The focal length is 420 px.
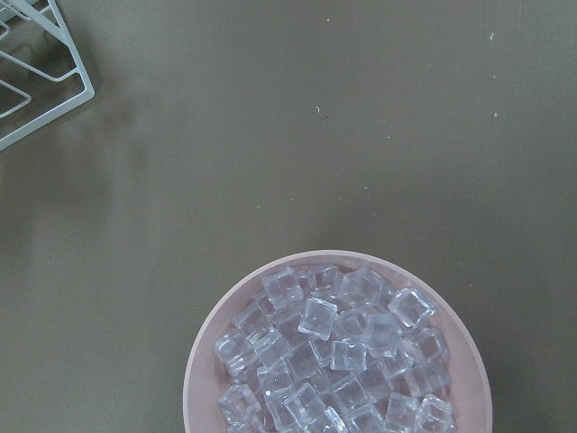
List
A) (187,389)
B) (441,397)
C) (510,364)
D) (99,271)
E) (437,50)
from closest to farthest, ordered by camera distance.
(187,389), (441,397), (510,364), (437,50), (99,271)

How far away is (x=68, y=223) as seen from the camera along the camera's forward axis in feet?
1.355

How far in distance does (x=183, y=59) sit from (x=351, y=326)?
0.975ft

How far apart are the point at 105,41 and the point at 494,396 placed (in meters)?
0.490

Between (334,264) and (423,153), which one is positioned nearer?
(334,264)

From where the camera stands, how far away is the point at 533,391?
1.123 ft

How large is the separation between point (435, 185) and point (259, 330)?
7.69 inches

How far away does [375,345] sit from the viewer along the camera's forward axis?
30.5cm

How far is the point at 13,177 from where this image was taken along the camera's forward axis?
0.426 meters

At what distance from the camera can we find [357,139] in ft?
1.248

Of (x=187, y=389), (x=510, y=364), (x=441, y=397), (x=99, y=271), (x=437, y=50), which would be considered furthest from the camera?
(x=99, y=271)

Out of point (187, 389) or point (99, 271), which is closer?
point (187, 389)

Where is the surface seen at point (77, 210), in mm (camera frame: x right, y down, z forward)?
(-208, -8, 413)

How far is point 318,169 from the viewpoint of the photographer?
38.3cm

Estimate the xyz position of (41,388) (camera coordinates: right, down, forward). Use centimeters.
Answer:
(-23.8, 16.3, 40.2)

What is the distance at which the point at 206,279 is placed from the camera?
0.389 m

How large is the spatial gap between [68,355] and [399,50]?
0.422m

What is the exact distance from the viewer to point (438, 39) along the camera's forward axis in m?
0.378

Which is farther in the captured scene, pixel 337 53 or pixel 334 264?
pixel 337 53

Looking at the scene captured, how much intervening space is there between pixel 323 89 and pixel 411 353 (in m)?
0.240

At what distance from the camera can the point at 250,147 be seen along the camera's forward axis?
39.4 cm

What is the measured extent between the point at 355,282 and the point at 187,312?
0.169m

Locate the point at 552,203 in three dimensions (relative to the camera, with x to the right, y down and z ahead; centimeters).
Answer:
(22.2, -1.3, 35.3)
